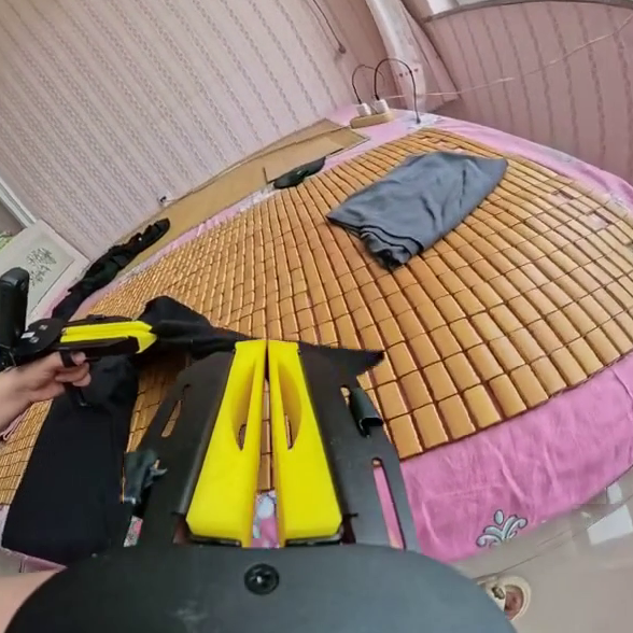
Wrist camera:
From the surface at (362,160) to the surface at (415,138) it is 174 millimetres.
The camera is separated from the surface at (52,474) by 363 millimetres.
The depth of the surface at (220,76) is 1358 millimetres.
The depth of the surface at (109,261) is 1151 millimetres.
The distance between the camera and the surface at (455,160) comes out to 548 millimetres.
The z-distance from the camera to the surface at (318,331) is 388 millimetres.
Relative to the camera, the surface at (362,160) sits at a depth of 787 millimetres.
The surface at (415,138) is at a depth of 770 millimetres.
